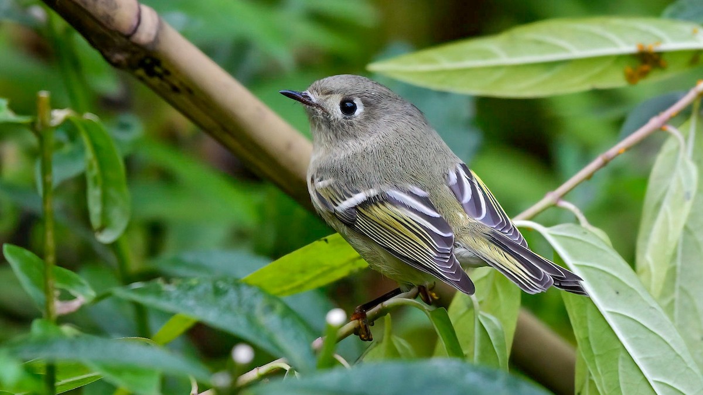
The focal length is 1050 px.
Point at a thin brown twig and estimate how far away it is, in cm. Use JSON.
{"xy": [340, 336], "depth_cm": 26.6}
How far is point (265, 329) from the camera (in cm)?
21.3
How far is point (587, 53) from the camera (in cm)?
33.5
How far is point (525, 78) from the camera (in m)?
0.339
